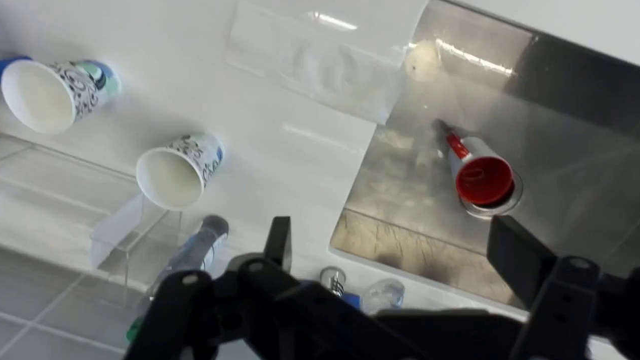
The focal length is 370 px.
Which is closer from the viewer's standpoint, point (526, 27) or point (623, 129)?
point (526, 27)

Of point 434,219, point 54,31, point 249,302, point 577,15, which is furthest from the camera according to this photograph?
point 434,219

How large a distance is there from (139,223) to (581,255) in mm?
858

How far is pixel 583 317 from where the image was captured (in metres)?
0.09

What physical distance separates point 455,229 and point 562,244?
0.22m

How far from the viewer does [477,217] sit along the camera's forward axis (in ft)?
2.47

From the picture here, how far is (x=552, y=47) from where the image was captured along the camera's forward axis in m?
0.59

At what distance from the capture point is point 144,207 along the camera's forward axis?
615mm

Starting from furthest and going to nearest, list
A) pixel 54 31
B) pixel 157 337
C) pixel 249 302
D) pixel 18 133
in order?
pixel 18 133, pixel 54 31, pixel 249 302, pixel 157 337

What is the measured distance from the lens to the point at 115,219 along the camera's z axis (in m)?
0.55

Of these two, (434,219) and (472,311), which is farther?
(434,219)

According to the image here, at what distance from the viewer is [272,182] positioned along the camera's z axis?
584mm

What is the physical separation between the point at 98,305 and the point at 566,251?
0.89m

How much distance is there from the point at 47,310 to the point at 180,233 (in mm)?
218

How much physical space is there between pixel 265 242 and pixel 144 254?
204 mm

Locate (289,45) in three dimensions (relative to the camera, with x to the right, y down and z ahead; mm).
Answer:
(-41, -178, 490)

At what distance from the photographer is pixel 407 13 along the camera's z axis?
455 mm

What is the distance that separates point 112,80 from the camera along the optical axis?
1.732ft

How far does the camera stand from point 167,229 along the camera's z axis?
0.65 meters

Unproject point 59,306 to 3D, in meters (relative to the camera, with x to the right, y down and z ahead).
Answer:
(-0.406, 0.197, 0.579)

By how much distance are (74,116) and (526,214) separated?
778 mm

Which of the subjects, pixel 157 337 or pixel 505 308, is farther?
pixel 505 308

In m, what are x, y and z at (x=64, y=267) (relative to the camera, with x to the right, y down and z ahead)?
(-0.426, 0.147, 0.619)
